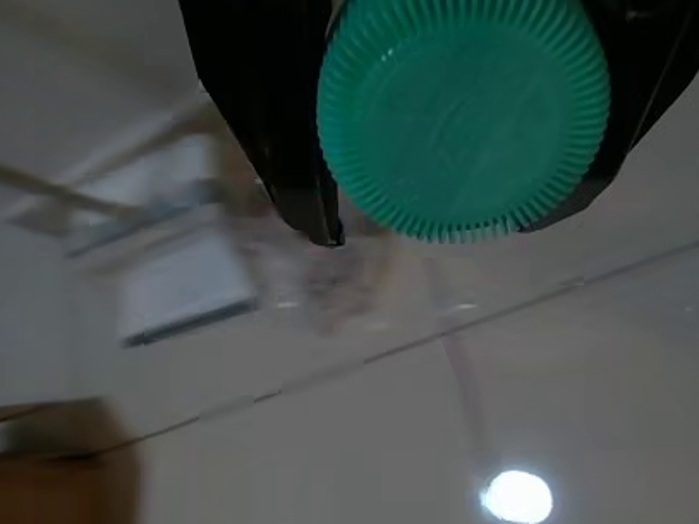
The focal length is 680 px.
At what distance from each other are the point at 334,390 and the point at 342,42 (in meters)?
0.705

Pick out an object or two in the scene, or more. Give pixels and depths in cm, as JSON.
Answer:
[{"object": "green ribbed cap", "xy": [464, 109], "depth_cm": 6.8}]

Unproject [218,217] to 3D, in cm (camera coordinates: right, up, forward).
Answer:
(-15.3, 5.1, 81.3)

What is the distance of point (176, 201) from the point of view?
2.679ft

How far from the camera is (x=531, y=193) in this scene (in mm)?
74

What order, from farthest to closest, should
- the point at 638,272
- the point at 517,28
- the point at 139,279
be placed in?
the point at 139,279 → the point at 638,272 → the point at 517,28

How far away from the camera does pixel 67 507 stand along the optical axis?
82.6 centimetres

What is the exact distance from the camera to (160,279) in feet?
2.922

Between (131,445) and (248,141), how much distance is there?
0.873m

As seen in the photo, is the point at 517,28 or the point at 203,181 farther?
the point at 203,181

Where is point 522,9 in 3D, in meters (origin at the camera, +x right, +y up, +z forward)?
(0.016, 0.023, 0.063)

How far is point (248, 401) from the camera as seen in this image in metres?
0.803

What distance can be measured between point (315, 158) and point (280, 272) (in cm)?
71.8

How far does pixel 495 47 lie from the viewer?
6.5 centimetres

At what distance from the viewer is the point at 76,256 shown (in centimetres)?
88.0

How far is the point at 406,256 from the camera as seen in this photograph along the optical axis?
73.9 centimetres

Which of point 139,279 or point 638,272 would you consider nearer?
point 638,272
